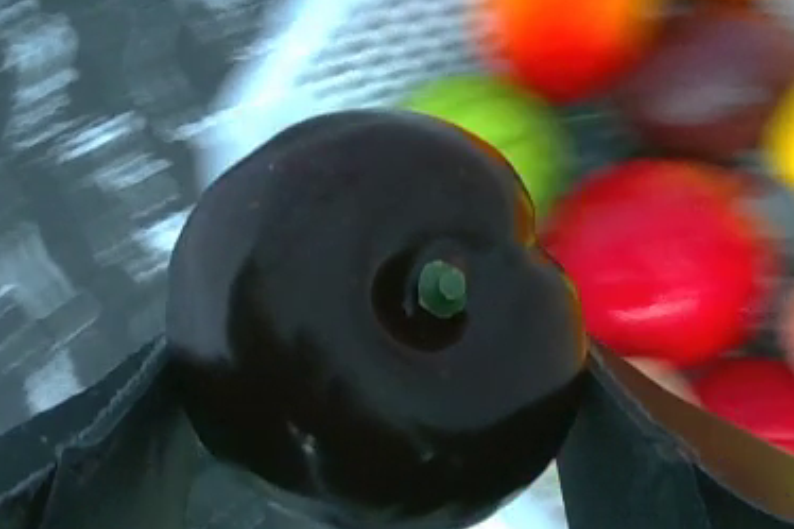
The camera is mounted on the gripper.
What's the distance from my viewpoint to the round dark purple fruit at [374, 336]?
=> 11 centimeters.
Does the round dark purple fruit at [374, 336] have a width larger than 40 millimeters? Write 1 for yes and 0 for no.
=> 1
